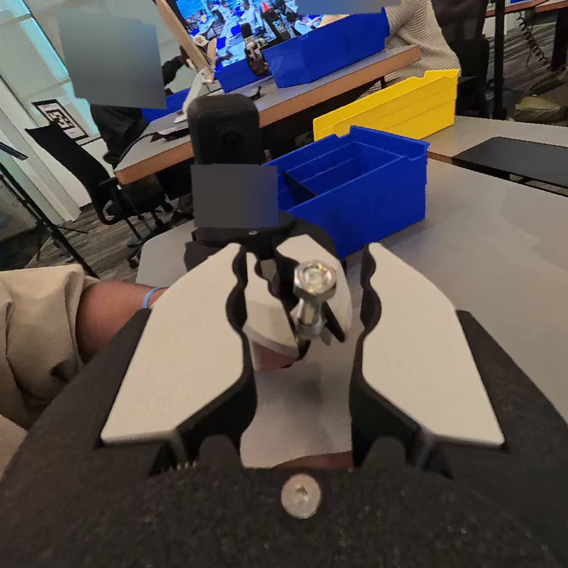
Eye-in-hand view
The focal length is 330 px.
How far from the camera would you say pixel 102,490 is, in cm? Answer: It's about 5.7 centimetres away.
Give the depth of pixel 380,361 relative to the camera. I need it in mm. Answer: Maybe 75 millimetres.
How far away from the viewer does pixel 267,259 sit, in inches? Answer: Looks like 9.1 inches.
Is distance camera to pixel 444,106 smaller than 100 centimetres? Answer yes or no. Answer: Yes.
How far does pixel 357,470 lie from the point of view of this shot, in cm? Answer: Around 5.3 centimetres.
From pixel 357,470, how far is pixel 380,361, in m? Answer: Roughly 0.028 metres in a straight line.
